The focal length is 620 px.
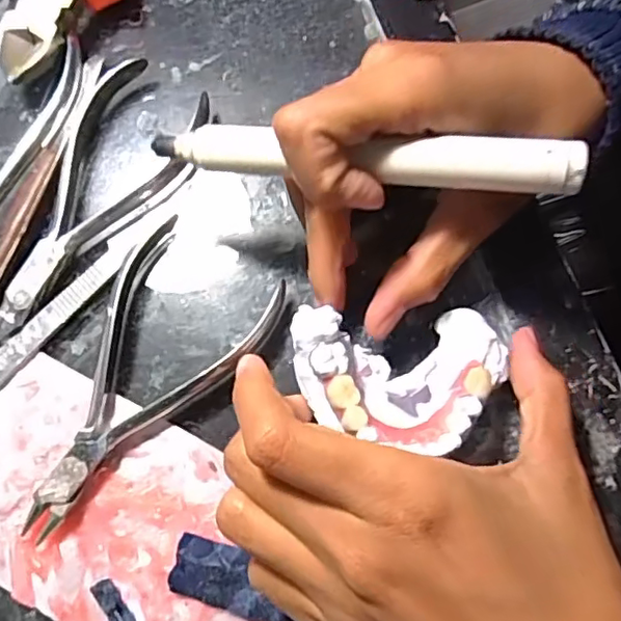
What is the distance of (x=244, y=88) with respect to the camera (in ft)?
0.86

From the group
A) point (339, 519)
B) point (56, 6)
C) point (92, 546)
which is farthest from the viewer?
point (56, 6)

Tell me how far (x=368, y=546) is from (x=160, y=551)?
0.301 ft

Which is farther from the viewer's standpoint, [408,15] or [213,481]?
[408,15]

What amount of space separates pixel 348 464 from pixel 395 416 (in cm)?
5.9

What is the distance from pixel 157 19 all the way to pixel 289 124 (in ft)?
0.45

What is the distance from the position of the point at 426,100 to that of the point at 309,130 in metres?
0.04

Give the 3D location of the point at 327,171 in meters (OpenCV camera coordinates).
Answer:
(0.005, -0.040, 0.179)

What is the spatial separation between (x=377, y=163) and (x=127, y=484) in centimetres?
14.1

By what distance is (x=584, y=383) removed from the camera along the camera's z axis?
0.23m

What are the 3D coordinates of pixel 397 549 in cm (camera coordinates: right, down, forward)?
(2.2, 6.0, 15.5)

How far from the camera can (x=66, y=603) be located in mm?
210

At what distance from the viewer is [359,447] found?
16.2 cm

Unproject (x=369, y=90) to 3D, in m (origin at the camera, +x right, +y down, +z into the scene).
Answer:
(0.017, -0.063, 0.177)

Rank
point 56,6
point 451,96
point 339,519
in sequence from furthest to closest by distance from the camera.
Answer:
point 56,6 → point 451,96 → point 339,519

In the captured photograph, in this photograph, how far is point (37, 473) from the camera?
0.733ft

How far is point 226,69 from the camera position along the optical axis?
26.5cm

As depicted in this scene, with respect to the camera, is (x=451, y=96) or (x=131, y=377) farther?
(x=131, y=377)

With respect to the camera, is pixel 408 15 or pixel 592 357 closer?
pixel 592 357

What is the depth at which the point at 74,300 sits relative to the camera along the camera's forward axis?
23.7 centimetres

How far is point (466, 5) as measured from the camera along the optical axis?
3.703 ft

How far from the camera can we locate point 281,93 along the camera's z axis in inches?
10.28

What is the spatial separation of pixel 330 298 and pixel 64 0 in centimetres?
16.6
